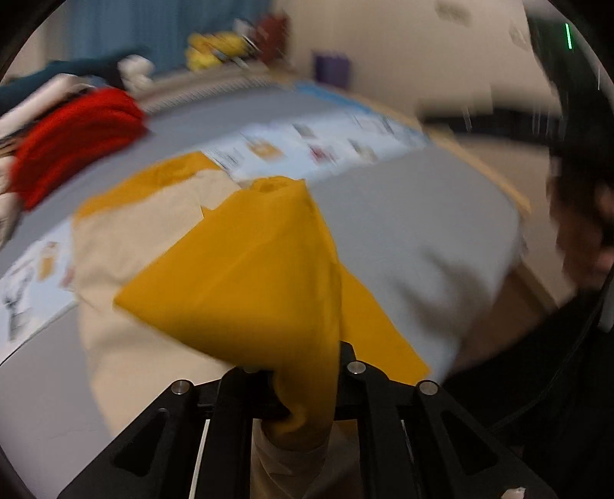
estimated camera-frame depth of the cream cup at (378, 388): not in this picture
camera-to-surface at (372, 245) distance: 15 inches
